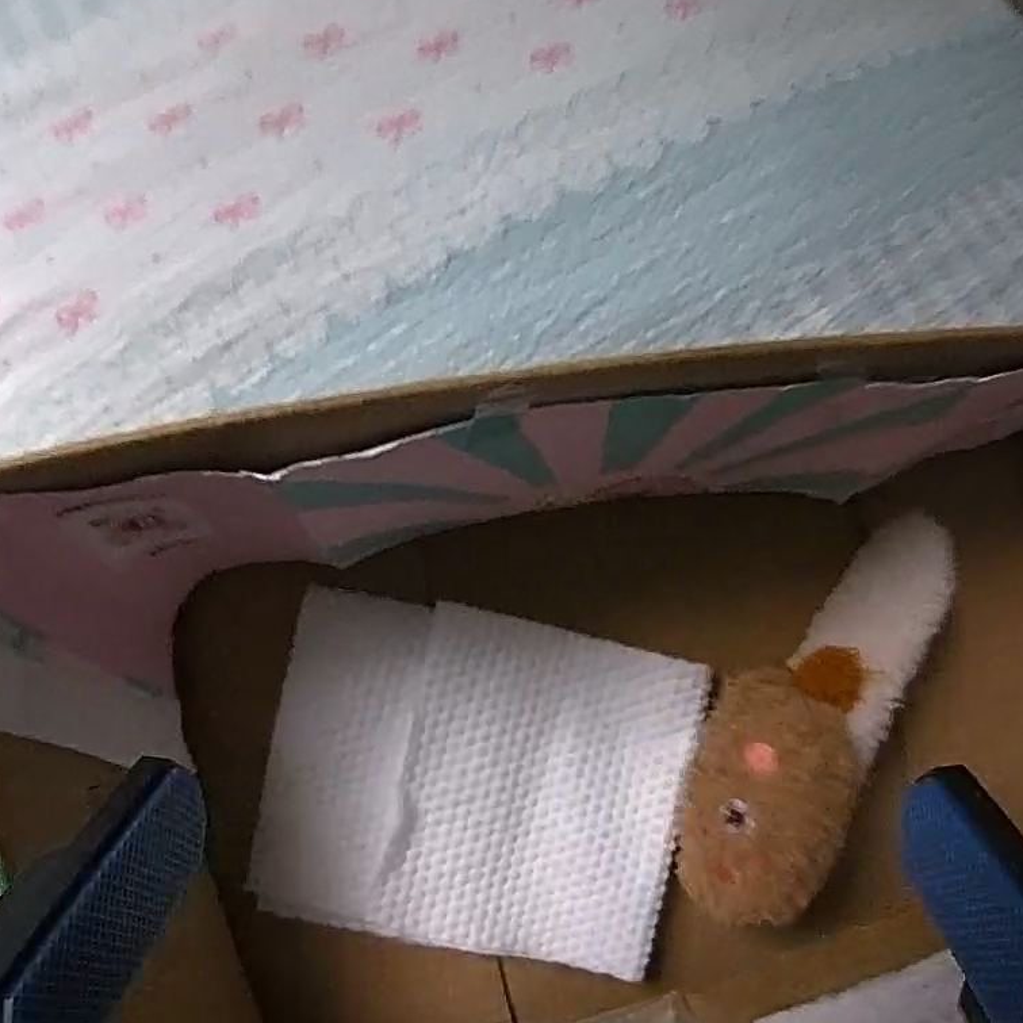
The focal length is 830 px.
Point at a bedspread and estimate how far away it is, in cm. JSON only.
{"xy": [145, 66], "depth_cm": 24.0}
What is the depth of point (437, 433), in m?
0.154
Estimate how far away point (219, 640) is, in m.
0.210
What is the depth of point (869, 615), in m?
0.224
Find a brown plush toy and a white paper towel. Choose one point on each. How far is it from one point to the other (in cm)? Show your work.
Brown plush toy: pixel (792, 739), depth ≈ 20.7 cm
White paper towel: pixel (475, 781), depth ≈ 21.0 cm
Difference in the image plane ≈ 8.3 cm
Depth difference = 21.0 - 20.7 = 0.3 cm
Total distance = √(difference in the image plane² + depth difference²) = √(8.3² + 0.3²) = 8.3 cm
